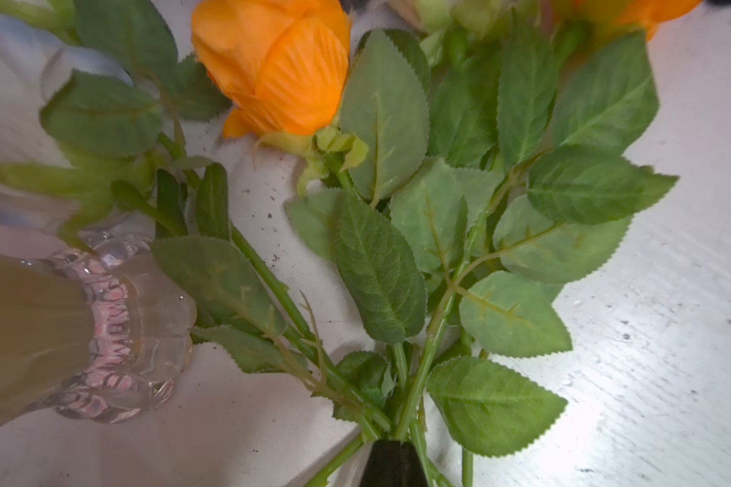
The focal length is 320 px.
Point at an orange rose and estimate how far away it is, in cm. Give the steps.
Pixel: (273, 46)
Opposite edges: (206, 67), (348, 67)
Apparent span = 348 - 206 = 142 px
Physical span ≈ 5.7 cm
Distance = focal length · physical span / apparent span = 320 · 5.7 / 142 = 12.8 cm
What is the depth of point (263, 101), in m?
0.132
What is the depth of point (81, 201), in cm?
13.6
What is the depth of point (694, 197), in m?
0.145
